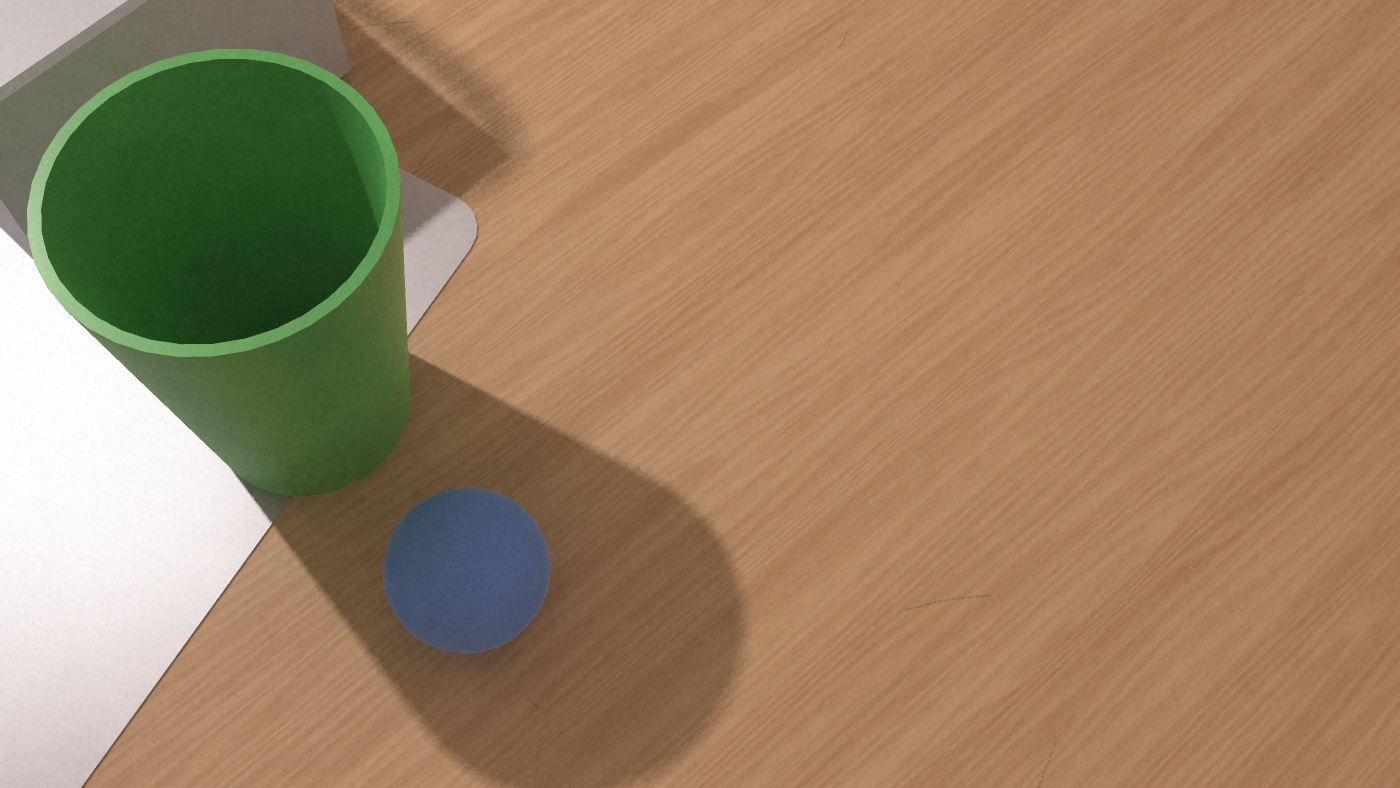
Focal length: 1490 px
what depth is the cup at (237, 251) at Answer: 40.2 cm.
Are the camera and pixel (392, 410) separated by more than 80 cm? Answer: No.
What's the depth of the ball at (466, 570) in this frame? Answer: 36.6 cm.
Estimate the distance from the camera to pixel (239, 22). Answer: 42.3 cm.
